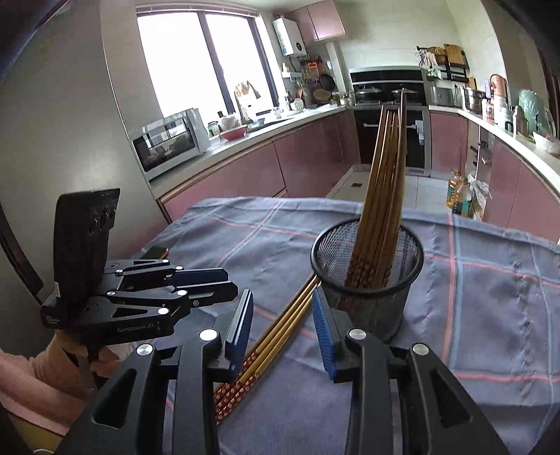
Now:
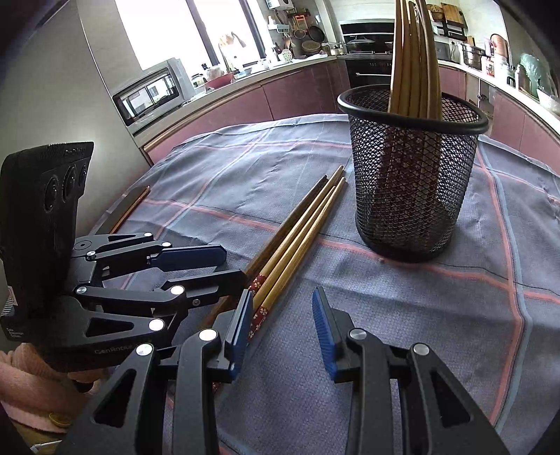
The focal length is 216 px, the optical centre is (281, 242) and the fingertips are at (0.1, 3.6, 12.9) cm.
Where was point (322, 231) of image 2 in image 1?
[302, 322]
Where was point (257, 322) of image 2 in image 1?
[251, 383]
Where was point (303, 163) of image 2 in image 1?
[297, 256]
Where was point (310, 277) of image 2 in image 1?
[289, 356]
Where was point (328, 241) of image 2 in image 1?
[305, 330]
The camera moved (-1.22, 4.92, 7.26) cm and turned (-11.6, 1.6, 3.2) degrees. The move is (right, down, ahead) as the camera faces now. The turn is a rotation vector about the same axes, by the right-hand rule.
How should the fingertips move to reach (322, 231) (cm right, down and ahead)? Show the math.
Same point in image 1: (302, 322)
Lens distortion: too large to triangulate
Depth by eye ≈ 16.9 cm
Right of the camera = (x − centre x) × depth ÷ focal length = (322 − 281) × 16.9 ÷ 216 = 3.2 cm
Down from the camera = (y − centre y) × depth ÷ focal length = (231 − 242) × 16.9 ÷ 216 = -0.9 cm
From the fingertips = (right, down, depth) − fingertips = (3.2, -0.9, 16.9) − (0.1, 3.6, 12.9) = (3.1, -4.5, 4.0) cm
Between the fingers? no
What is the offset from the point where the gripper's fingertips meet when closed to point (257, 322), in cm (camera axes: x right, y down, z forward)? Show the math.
Same point in image 1: (251, 383)
Lens distortion: too large to triangulate
Depth by eye ≈ 12.9 cm
Right of the camera ≈ -1.5 cm
Down from the camera ≈ 5.1 cm
From the fingertips = (right, down, depth) − fingertips = (-1.5, 5.1, 12.9) − (0.1, 3.6, 12.9) = (-1.6, 1.5, 0.0) cm
Between the fingers? maybe
